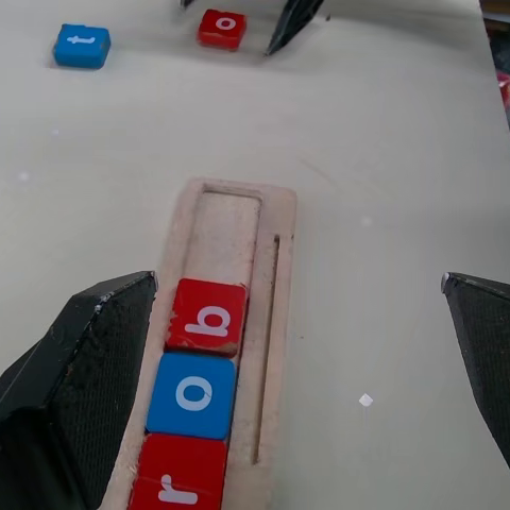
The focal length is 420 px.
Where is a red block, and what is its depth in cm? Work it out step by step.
Pixel: (221, 31)
Edges: (200, 25), (243, 33)
Span in the image = √((243 - 200)² + (33 - 25)²) = 44 px
Real span ≈ 3.1 cm
Depth = focal length · real span / span in the image = 420 · 3.1 / 44 = 29.6 cm
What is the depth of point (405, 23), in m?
0.33
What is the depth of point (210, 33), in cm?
29.0
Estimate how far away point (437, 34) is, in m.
0.33
